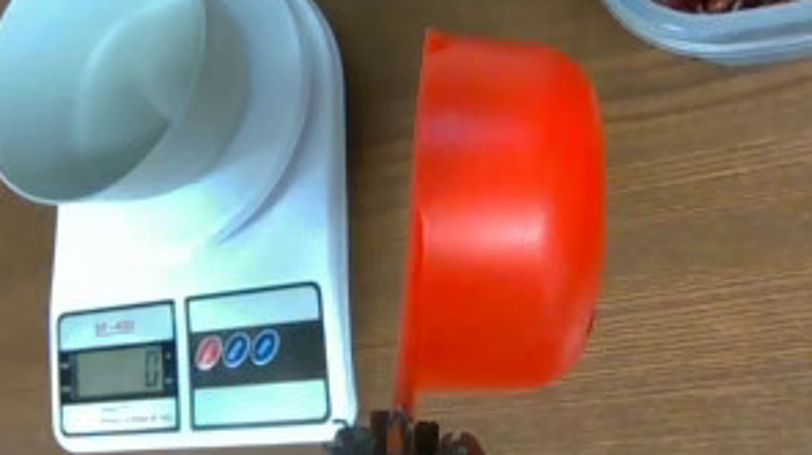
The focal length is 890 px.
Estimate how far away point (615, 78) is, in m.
0.354
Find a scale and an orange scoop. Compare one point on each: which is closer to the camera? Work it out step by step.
Scale: pixel (201, 300), depth: about 38.2 cm
Orange scoop: pixel (506, 234), depth: about 9.4 cm
Compare the depths: 9.4 < 38.2
Closer to the camera: orange scoop
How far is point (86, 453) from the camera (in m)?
0.413
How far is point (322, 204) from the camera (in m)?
0.368
